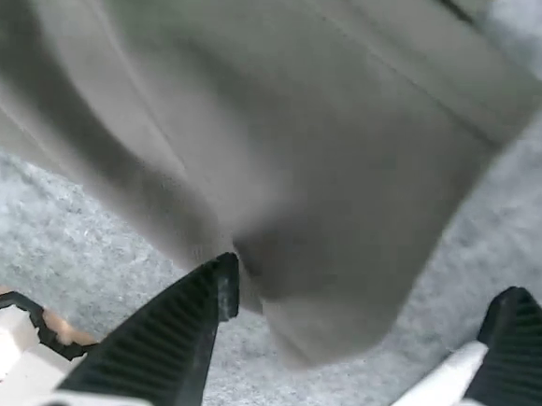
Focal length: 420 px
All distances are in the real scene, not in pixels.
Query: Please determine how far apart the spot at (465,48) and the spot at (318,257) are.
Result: Looks like 3.3 in.
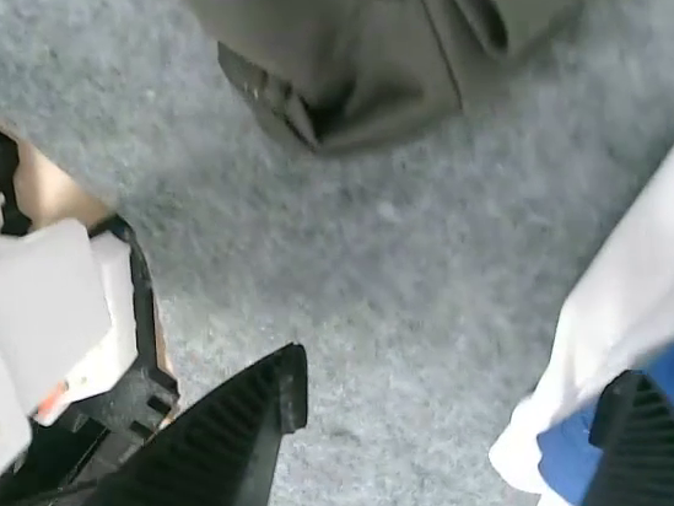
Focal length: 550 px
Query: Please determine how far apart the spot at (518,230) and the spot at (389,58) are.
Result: Looks like 2.6 in.
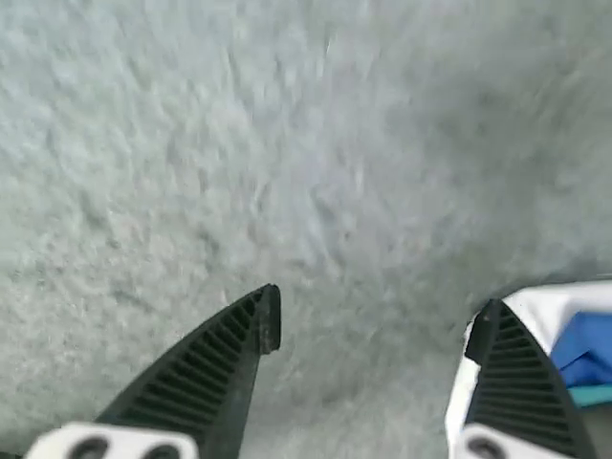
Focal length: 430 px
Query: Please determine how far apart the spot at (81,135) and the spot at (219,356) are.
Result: Looks like 6.7 in.
